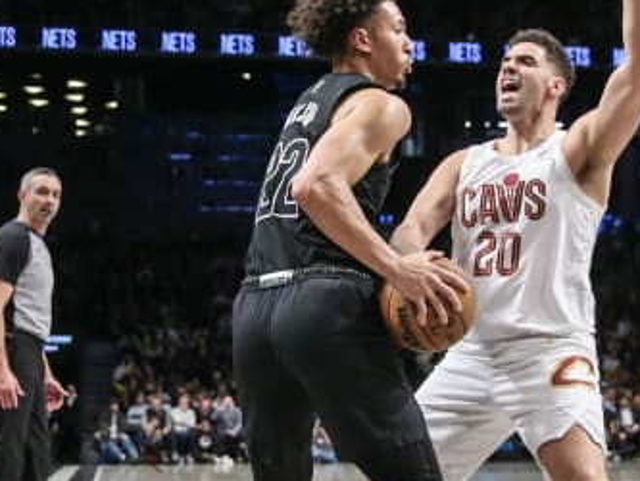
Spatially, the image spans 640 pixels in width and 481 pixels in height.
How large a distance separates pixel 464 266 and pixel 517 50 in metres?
0.66

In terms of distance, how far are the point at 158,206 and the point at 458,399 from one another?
89.0 feet

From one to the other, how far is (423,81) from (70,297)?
9.80 meters

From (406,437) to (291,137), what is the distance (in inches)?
31.0

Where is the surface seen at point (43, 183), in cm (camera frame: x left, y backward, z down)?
(116, -621, -24)

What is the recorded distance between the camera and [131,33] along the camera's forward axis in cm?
2996

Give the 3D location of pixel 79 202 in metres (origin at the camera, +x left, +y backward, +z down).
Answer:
(4.95, -30.54, -0.77)

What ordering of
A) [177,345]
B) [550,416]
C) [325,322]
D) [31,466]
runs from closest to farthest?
1. [325,322]
2. [550,416]
3. [31,466]
4. [177,345]

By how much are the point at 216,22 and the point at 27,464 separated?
82.4 feet

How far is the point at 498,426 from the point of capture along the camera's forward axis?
4030mm

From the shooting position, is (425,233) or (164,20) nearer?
(425,233)

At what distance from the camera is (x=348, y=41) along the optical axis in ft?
11.7

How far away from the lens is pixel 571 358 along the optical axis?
3.92 meters

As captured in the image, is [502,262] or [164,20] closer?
[502,262]

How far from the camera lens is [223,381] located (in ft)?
78.7

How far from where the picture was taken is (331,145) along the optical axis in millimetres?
3275

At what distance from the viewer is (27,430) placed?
6.06m

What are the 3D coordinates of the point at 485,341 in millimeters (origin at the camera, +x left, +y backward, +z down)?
(-463, -4035, 283)

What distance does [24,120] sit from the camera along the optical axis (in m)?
31.5

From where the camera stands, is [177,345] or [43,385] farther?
[177,345]

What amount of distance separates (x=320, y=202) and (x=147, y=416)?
18.2 m

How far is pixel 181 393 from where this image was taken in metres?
21.5

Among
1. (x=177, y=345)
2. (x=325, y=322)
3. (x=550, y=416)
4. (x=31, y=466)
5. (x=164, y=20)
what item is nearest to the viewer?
(x=325, y=322)
